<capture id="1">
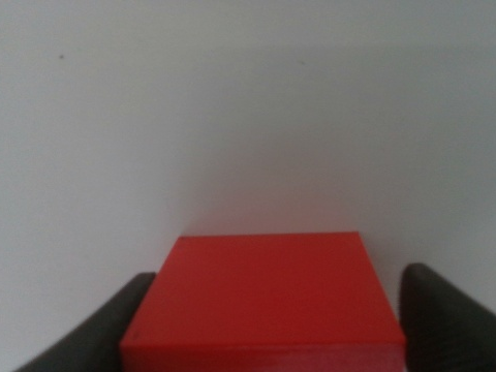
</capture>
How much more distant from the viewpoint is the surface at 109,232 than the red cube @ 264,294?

The surface at 109,232 sits 0.032 m further back.

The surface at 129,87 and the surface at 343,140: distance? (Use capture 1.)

Best guess: 0.059 m.

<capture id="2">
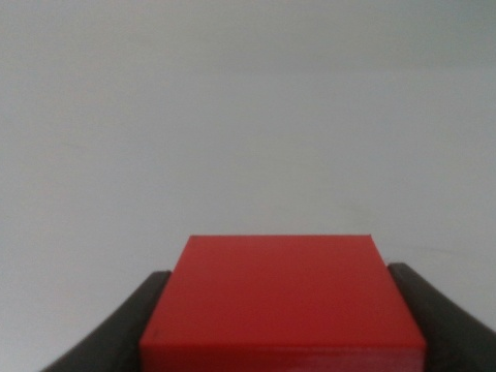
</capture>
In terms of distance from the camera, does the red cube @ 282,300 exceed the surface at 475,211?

No.

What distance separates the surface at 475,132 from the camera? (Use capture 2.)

0.213 m.

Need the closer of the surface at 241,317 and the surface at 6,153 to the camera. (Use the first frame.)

Going with the surface at 241,317.

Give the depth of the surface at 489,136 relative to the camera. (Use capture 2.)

Estimated at 0.213 m.

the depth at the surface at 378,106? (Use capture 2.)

The depth is 0.212 m.

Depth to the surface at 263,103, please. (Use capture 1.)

0.125 m.

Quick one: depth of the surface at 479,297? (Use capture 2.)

I'd say 0.233 m.

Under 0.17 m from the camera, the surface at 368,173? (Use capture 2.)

No.

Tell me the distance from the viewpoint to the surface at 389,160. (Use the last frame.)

The surface at 389,160 sits about 0.218 m away.

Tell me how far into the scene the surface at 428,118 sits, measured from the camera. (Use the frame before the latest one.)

The surface at 428,118 sits about 0.126 m away.

